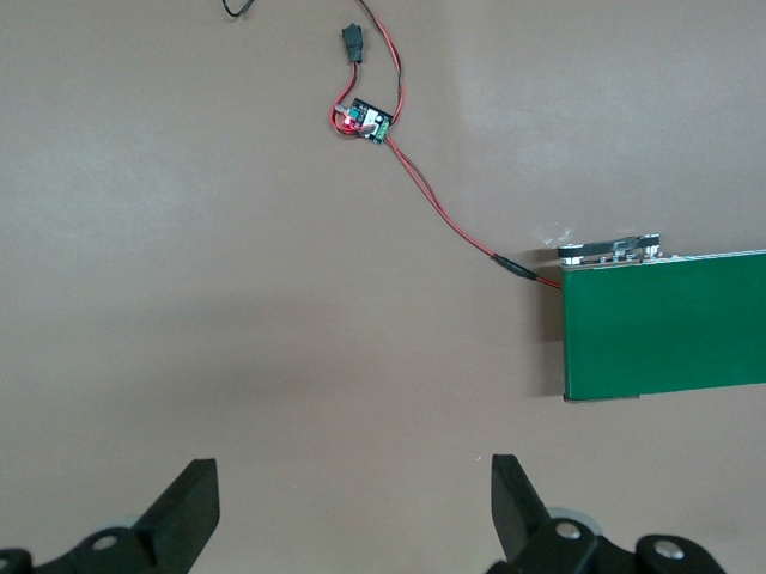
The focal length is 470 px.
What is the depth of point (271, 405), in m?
0.602
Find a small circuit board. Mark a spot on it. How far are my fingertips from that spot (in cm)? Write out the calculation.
Where the fingertips would meet: pixel (357, 467), depth ≈ 16.4 cm
Small circuit board: pixel (374, 122), depth ≈ 52.7 cm
Forward = object depth − fingertip depth = 52.7 − 16.4 = 36.3 cm
Right of the fingertips ≈ -0.4 cm
Down from the fingertips ≈ -25.6 cm
Straight-line distance = √(forward² + right² + down²) = √(36.3² + (-0.4)² + (-25.6)²) = 44.4 cm
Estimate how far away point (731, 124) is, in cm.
53.1
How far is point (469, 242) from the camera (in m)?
0.561
